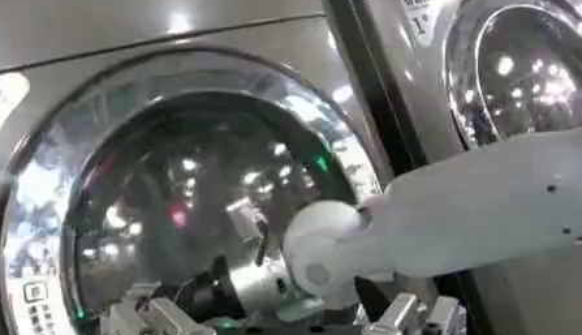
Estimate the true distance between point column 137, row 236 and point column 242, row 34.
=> 357 mm
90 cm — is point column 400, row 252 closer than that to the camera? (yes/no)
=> yes
